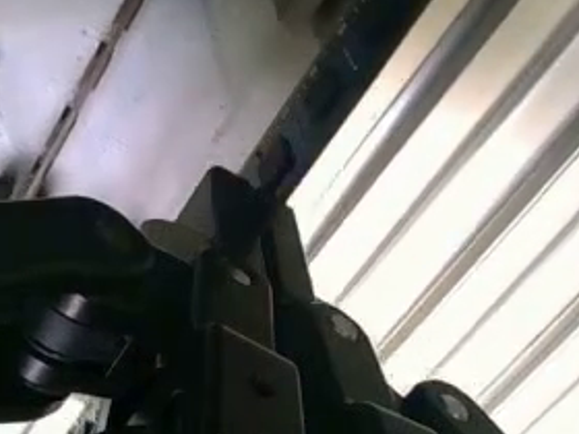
<question>What is the distance between pixel (445, 120) and pixel (362, 158), measured point to point, in centimeters?</question>
<answer>2.2</answer>
<question>Is pixel (131, 261) farther from the camera than pixel (323, 166), or is it the other way around?</question>
<answer>pixel (323, 166)</answer>
<question>What's the depth of pixel (445, 120) in this frame, in centimeters?</question>
<answer>21.2</answer>
<question>Find the distance between pixel (416, 63) and pixel (154, 288). Answer in centimeters.</question>
<answer>11.4</answer>
<question>Tell me the distance from the viewpoint to pixel (362, 158). Answer in centimeters.</question>
<answer>21.5</answer>
<question>What's the camera's distance to pixel (375, 296), in centimeters?</question>
<answer>23.4</answer>
